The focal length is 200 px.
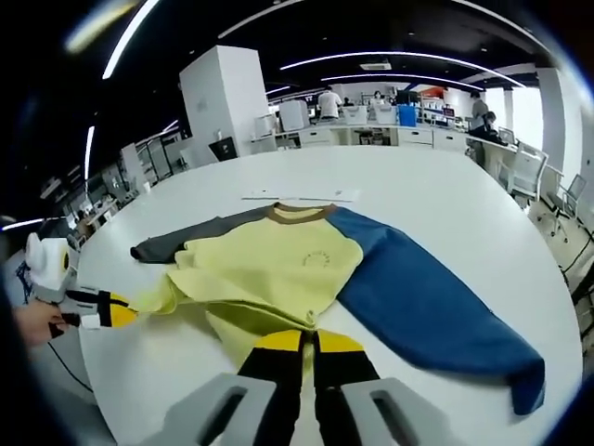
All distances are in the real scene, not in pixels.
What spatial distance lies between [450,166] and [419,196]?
1.035 feet

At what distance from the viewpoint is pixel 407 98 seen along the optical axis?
3.82 meters

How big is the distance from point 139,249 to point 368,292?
0.49 metres

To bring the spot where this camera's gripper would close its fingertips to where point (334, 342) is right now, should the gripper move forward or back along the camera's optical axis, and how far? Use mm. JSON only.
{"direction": "back", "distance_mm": 37}

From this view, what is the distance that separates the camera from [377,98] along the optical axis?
14.348ft

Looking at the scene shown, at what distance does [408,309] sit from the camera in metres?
0.17

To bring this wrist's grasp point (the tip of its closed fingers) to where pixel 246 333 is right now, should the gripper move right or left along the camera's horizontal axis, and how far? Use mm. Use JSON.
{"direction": "left", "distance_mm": 60}

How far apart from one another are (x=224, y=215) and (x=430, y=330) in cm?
44.4

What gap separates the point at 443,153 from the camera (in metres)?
0.62

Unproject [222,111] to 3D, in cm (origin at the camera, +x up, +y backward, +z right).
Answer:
(184.0, -218.5, -120.0)

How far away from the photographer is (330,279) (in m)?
0.20

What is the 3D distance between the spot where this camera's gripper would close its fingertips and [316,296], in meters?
0.07

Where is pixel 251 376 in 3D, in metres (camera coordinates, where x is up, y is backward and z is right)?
(-0.054, -0.061, -0.021)

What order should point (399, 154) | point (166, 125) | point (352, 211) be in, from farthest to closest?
point (166, 125), point (399, 154), point (352, 211)

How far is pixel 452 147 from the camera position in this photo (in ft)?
4.84

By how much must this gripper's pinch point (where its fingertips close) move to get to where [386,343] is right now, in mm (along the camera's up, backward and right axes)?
(-38, -19, 61)

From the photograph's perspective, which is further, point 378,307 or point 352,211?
point 352,211

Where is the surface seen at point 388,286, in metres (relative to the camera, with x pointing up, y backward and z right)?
(-0.051, -0.194, 0.089)

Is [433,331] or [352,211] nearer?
[433,331]

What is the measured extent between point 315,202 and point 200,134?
3.18 meters

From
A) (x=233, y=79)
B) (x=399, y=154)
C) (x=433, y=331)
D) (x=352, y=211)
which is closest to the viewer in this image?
(x=433, y=331)

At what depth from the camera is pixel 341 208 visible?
35.2 cm

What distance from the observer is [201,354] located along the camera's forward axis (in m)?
0.16

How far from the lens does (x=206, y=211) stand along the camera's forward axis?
18.77 inches

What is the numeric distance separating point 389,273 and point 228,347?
0.607 ft

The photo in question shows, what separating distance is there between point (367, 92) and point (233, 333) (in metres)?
6.50

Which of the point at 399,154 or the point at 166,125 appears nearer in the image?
the point at 399,154
